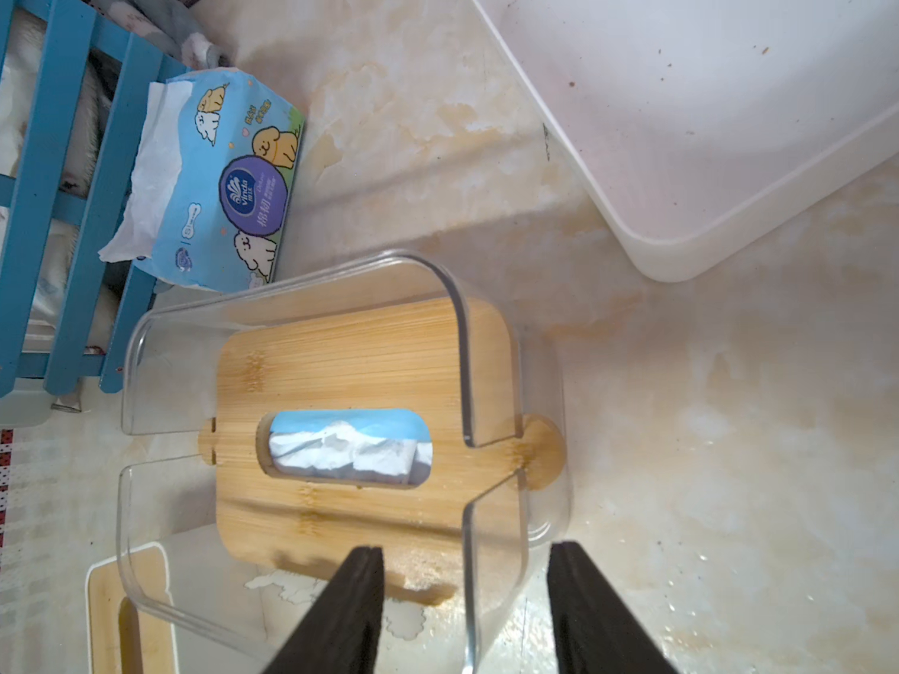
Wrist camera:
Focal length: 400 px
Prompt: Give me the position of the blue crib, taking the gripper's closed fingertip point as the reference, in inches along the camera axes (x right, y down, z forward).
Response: (-12.7, -6.3, 7.9)

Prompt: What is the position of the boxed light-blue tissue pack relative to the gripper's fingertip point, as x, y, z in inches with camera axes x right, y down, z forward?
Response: (-6.2, -7.1, 6.4)

